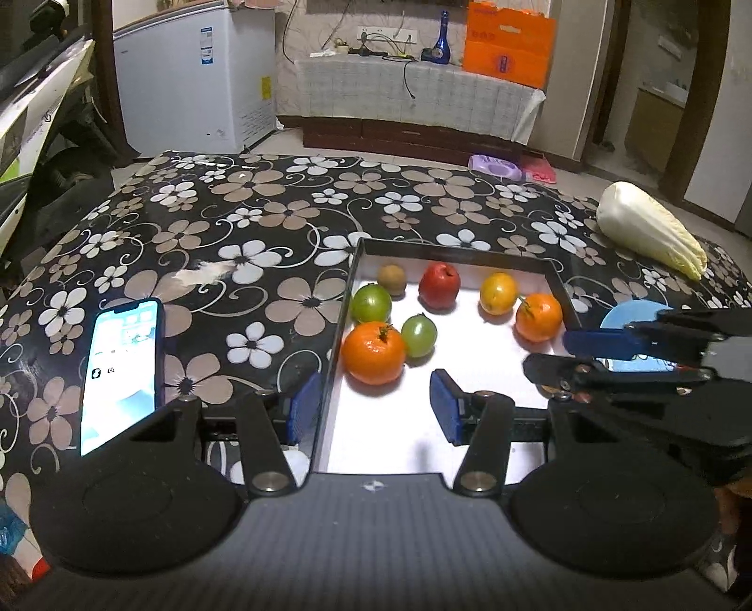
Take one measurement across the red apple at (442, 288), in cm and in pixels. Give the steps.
Physical span ≈ 3.2 cm
Opposite edges: (419, 282), (457, 293)
Apparent span = sqrt((457 - 419)^2 + (293 - 282)^2) = 40 px
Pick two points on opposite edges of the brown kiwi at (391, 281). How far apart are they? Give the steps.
Physical span ≈ 2.5 cm
Opposite edges: (376, 281), (406, 281)
Apparent span = 406 - 376 = 30 px
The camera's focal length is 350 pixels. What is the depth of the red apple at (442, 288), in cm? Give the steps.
Distance from the camera = focal length * physical span / apparent span = 350 * 3.2 / 40 = 28.0 cm
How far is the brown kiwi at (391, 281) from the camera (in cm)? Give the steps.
Distance from the camera = focal length * physical span / apparent span = 350 * 2.5 / 30 = 29.2 cm
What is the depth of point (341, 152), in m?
1.77
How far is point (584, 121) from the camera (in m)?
1.71
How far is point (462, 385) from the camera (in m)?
0.24
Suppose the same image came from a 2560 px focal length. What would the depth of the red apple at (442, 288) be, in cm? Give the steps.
Distance from the camera = focal length * physical span / apparent span = 2560 * 3.2 / 40 = 204.8 cm
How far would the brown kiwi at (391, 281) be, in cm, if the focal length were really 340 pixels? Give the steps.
Distance from the camera = focal length * physical span / apparent span = 340 * 2.5 / 30 = 28.3 cm
